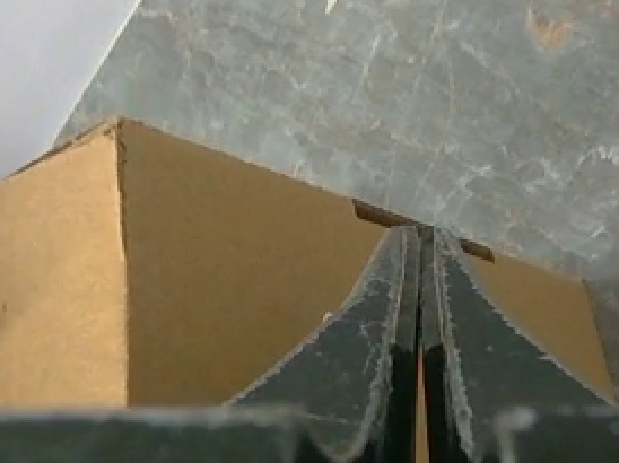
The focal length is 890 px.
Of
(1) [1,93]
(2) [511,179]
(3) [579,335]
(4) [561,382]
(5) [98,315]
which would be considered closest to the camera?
(4) [561,382]

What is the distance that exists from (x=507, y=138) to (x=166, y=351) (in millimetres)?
197

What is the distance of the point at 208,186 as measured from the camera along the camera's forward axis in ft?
0.527

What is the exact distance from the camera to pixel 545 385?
83mm

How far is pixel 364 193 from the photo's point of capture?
14.16 inches

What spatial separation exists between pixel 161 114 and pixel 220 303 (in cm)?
35.3

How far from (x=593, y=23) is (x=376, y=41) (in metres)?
0.107

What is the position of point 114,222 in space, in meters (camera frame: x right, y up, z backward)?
(-0.030, 0.002, -0.145)

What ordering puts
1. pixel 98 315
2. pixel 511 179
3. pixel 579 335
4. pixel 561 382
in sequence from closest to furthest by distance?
pixel 561 382 → pixel 98 315 → pixel 579 335 → pixel 511 179

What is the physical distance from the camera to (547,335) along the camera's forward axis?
9.72 inches

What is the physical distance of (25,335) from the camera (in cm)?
15.2

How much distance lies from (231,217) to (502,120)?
0.175 meters

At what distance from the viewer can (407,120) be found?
34.7 cm

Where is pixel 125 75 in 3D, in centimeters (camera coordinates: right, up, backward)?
(-10.7, 9.2, -53.0)

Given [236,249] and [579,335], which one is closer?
[236,249]

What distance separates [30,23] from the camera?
0.593 metres

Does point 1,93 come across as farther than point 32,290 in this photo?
Yes

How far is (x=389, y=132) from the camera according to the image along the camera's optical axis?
1.163 ft

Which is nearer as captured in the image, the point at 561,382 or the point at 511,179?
the point at 561,382

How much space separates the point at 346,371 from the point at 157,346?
0.188 feet

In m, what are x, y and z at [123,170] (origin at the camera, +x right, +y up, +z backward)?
(-0.030, 0.010, -0.148)

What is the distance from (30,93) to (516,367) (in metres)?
0.595

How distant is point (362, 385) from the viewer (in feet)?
0.282
